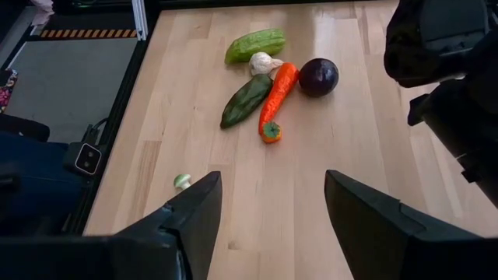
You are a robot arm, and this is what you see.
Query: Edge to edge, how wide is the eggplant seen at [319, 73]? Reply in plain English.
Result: Around 0.068 m, I'd say.
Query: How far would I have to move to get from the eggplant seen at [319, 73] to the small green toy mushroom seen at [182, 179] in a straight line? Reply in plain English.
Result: I get 0.290 m.
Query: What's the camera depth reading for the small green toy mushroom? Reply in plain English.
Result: Roughly 0.400 m from the viewpoint.
